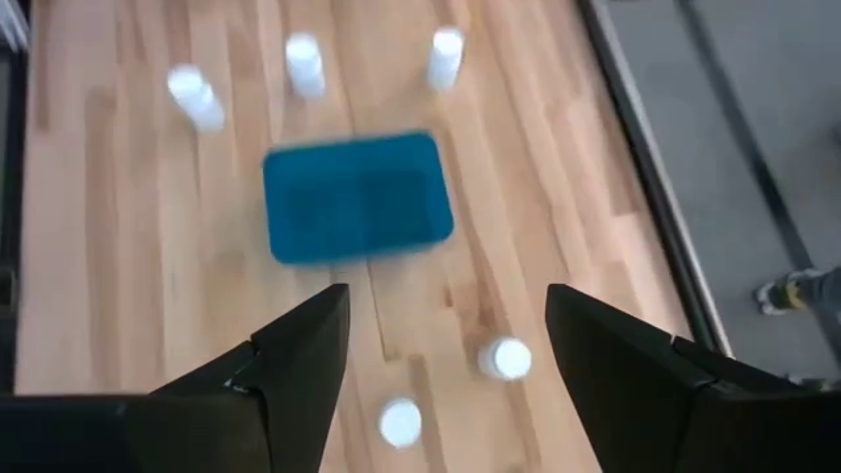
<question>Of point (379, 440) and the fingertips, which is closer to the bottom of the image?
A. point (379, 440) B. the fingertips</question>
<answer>A. point (379, 440)</answer>
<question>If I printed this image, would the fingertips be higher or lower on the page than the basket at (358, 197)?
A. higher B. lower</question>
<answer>B. lower</answer>
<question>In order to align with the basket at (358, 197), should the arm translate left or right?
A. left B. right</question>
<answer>A. left</answer>
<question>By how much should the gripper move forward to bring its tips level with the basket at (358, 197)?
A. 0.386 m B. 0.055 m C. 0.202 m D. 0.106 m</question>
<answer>A. 0.386 m</answer>
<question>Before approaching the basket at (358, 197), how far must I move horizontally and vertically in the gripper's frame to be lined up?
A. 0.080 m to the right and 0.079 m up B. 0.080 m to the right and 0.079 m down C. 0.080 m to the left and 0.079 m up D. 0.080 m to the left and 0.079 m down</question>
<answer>D. 0.080 m to the left and 0.079 m down</answer>
